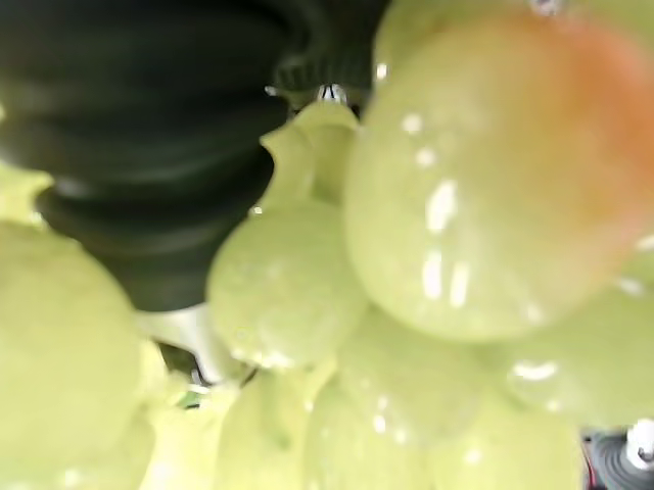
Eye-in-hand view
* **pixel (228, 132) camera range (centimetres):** 5.6
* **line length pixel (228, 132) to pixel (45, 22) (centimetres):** 2.7
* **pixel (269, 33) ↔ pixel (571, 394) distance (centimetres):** 8.1
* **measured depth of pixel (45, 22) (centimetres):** 4.2
